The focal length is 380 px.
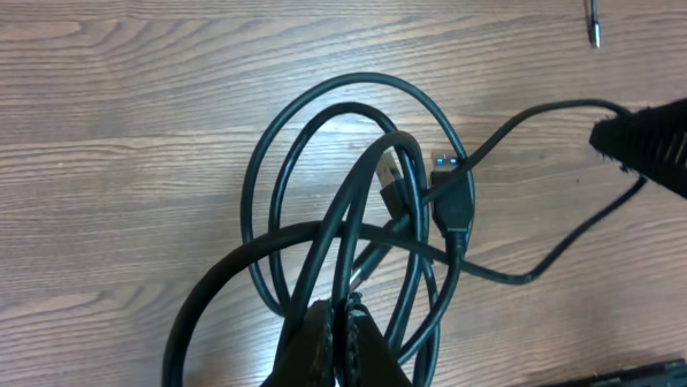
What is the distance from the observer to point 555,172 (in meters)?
0.488

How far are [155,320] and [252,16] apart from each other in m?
0.355

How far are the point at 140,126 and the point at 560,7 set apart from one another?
0.534m

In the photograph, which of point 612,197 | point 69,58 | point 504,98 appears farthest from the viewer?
point 612,197

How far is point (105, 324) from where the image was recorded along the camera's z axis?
0.405 m

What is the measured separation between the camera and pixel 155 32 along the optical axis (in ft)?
1.305

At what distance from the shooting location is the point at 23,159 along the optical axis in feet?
1.257

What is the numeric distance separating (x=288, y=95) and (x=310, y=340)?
384 millimetres

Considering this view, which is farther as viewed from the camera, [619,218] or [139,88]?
[619,218]

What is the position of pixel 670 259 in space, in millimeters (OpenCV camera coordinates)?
(464, 94, 526)

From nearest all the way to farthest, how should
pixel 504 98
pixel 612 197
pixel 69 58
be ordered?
1. pixel 69 58
2. pixel 504 98
3. pixel 612 197

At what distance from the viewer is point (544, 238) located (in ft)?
1.609

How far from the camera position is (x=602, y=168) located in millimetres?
499

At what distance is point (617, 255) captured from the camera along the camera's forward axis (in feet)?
1.674

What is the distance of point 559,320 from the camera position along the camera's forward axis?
19.71 inches

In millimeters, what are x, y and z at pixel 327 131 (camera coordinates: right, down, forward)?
(-19, -72, 435)

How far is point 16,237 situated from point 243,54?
0.305 meters

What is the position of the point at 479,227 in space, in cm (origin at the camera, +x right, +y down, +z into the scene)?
(17.2, 4.3, 47.4)

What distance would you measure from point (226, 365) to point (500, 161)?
412 millimetres

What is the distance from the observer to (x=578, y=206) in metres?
0.496

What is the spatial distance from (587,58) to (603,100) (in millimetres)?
61

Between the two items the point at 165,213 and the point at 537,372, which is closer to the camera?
the point at 165,213

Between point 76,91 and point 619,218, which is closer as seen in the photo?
point 76,91
